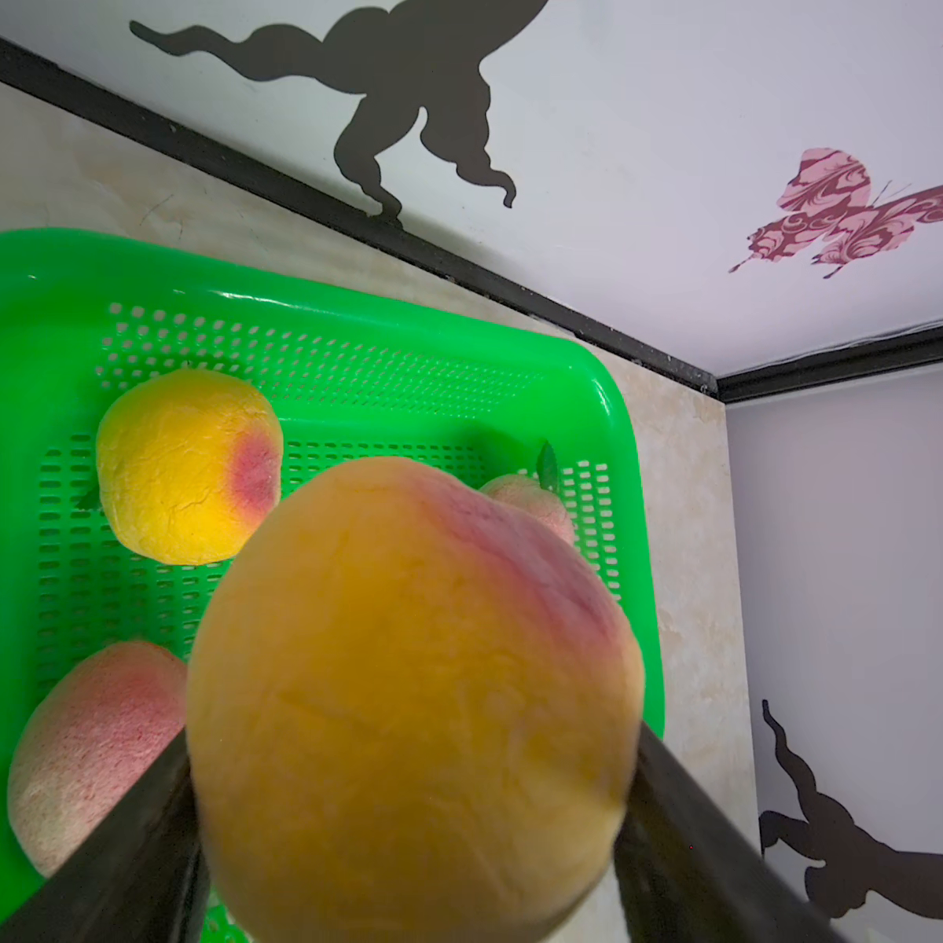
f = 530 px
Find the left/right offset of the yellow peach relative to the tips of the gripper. right by 0.1 cm
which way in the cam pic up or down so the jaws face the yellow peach up
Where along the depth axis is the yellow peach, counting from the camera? approx. 6.7 cm
